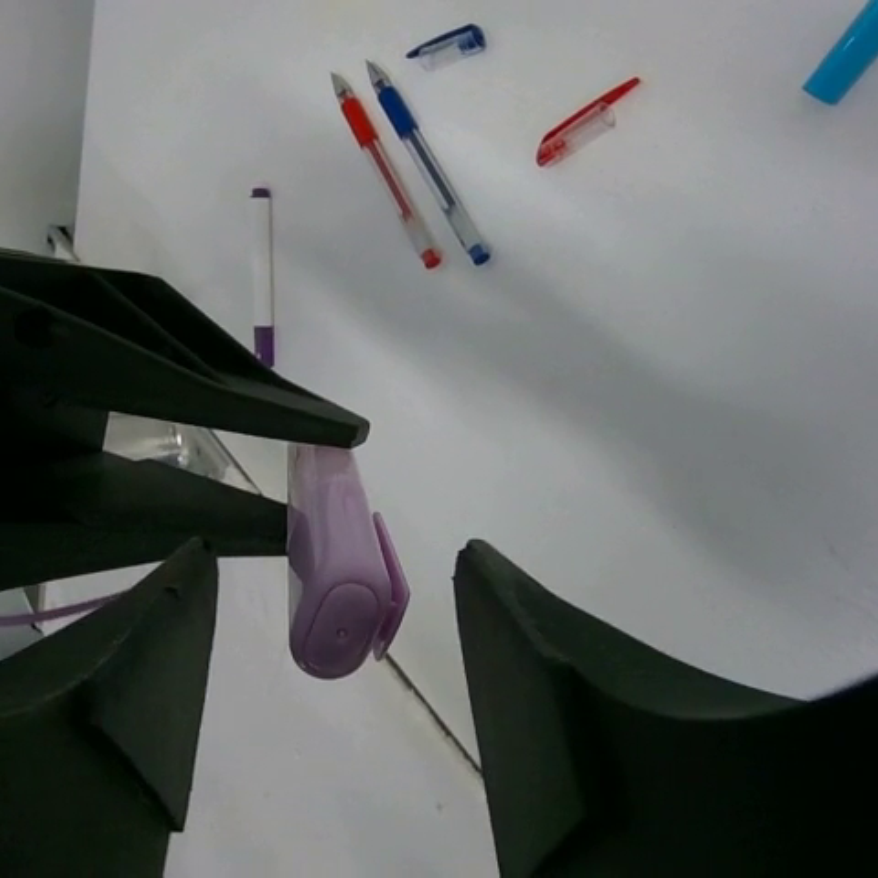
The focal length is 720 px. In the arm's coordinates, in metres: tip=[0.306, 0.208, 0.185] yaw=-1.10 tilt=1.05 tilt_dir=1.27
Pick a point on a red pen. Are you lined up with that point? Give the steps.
Red pen: at (363, 128)
Where the gripper would land if it went straight down: (748, 437)
Gap right in the image ~ -0.214 m
Gap up in the image ~ 0.145 m
Image right, in the arm's axes = (cos(yaw), sin(yaw)) = (cos(-1.10), sin(-1.10)) = (0.454, -0.891)
Image up, in the arm's axes = (-sin(yaw), cos(yaw)) = (0.891, 0.454)
Move = gap right * image right + gap up * image up = -0.214 * (0.454, -0.891) + 0.145 * (0.891, 0.454) = (0.032, 0.257) m
New position = tip + move = (0.306, 0.208) + (0.032, 0.257) = (0.338, 0.465) m
Length of the move = sqrt(0.032**2 + 0.257**2) = 0.259 m
Lined up (within 0.02 m)? 0.259 >= 0.02, so no
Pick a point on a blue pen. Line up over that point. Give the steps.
Blue pen: at (392, 101)
Where the gripper would land if it went straight down: (748, 437)
Gap right in the image ~ -0.189 m
Gap up in the image ~ 0.155 m
Image right, in the arm's axes = (cos(yaw), sin(yaw)) = (cos(-1.10), sin(-1.10)) = (0.454, -0.891)
Image up, in the arm's axes = (-sin(yaw), cos(yaw)) = (0.891, 0.454)
Move = gap right * image right + gap up * image up = -0.189 * (0.454, -0.891) + 0.155 * (0.891, 0.454) = (0.052, 0.239) m
New position = tip + move = (0.306, 0.208) + (0.052, 0.239) = (0.358, 0.447) m
Length of the move = sqrt(0.052**2 + 0.239**2) = 0.245 m
Lined up before moving (within 0.02 m)? 0.245 >= 0.02, so no
